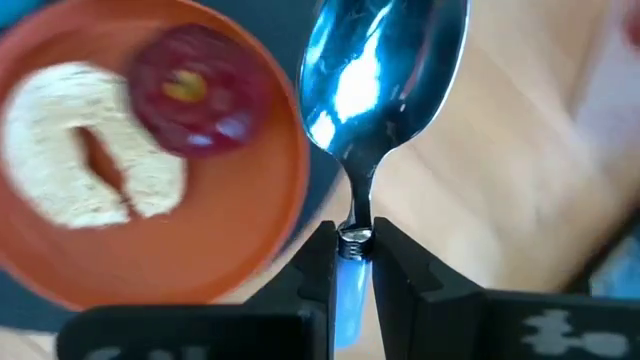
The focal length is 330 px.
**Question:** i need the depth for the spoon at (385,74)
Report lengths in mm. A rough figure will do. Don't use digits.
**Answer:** ninety-two millimetres

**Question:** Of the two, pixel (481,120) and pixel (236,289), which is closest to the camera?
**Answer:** pixel (236,289)

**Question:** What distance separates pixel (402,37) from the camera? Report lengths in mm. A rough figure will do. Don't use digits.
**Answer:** ninety millimetres

